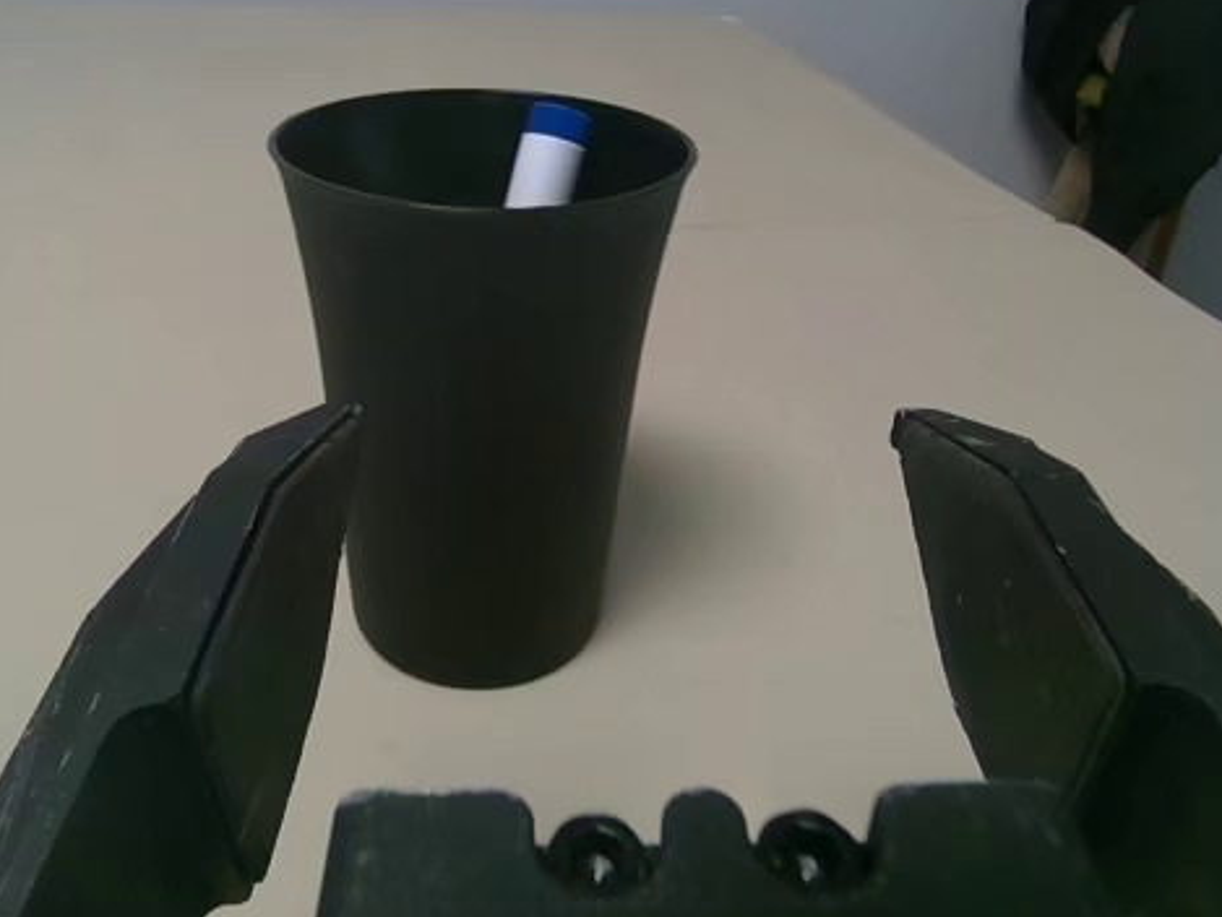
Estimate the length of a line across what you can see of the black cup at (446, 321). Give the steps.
Real size ≈ 13.5 cm
Edge pixels: (377, 648), (495, 92)
Size in pixels = √((495 − 377)² + (648 − 92)²) = 568 px
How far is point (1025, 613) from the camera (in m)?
0.09
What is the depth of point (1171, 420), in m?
0.36
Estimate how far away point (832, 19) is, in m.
1.53
